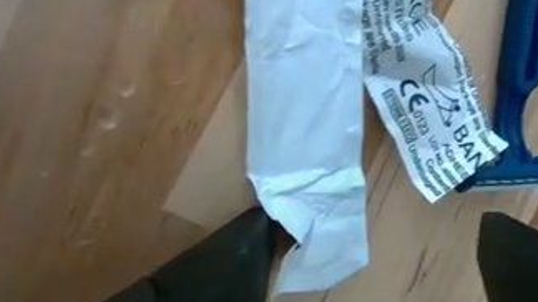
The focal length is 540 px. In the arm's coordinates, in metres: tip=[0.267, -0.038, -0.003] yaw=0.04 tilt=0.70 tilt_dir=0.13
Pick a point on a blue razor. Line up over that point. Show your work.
Blue razor: pixel (520, 170)
Spot straight below the gripper: (370, 240)
Error right in the image ≈ 0.045 m
Error up in the image ≈ 0.007 m
Image right, in the arm's axes = (cos(yaw), sin(yaw)) = (cos(0.04), sin(0.04)) = (0.999, 0.040)
Image up, in the arm's axes = (-sin(yaw), cos(yaw)) = (-0.040, 0.999)
Move = error right × image right + error up × image up = 0.045 × (0.999, 0.040) + 0.007 × (-0.040, 0.999) = (0.045, 0.009) m
Goal = tip + move = (0.267, -0.038) + (0.045, 0.009) = (0.312, -0.029) m
Length of the move = √(0.045² + 0.009²) = 0.046 m
Lined up before the move (within 0.02 m)? 0.046 ≥ 0.02, so no
